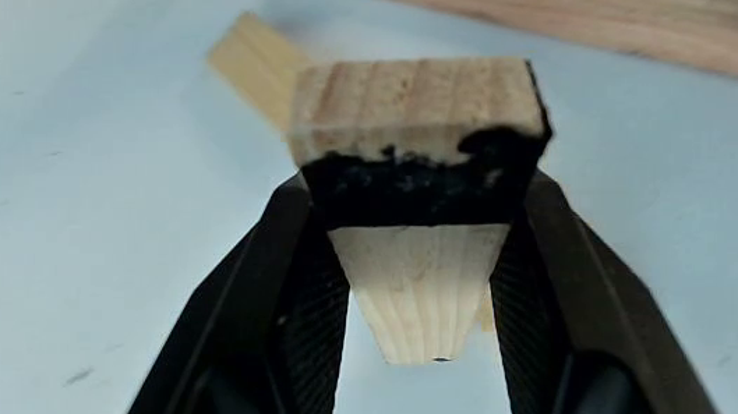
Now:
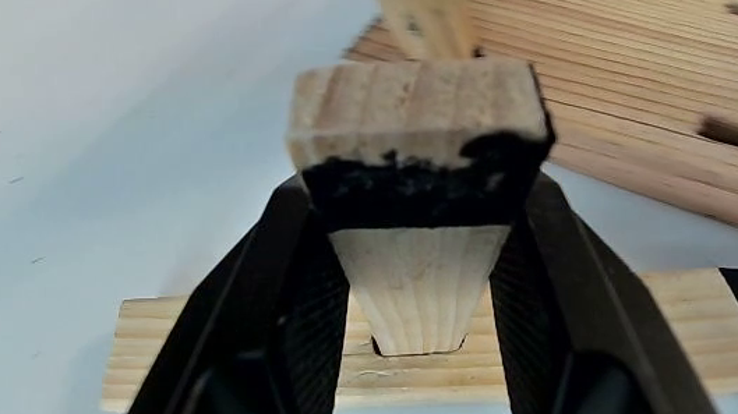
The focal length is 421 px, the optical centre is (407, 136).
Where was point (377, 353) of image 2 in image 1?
hidden
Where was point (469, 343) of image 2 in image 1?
hidden
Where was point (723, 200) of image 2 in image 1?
[640, 34]
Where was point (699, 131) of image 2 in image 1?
out of view
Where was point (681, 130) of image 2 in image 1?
out of view
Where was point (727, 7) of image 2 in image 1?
out of view
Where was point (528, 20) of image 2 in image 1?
out of view
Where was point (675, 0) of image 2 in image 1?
out of view
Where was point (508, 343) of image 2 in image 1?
on the gripper
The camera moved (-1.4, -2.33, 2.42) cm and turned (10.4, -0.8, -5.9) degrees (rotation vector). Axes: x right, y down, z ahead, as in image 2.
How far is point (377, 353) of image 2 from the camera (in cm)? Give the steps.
Same point in image 1: hidden, so can't triangulate
Depth by eye ≈ 12.0 cm
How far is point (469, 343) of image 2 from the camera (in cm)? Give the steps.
Same point in image 1: hidden, so can't triangulate
Depth by eye ≈ 11.7 cm
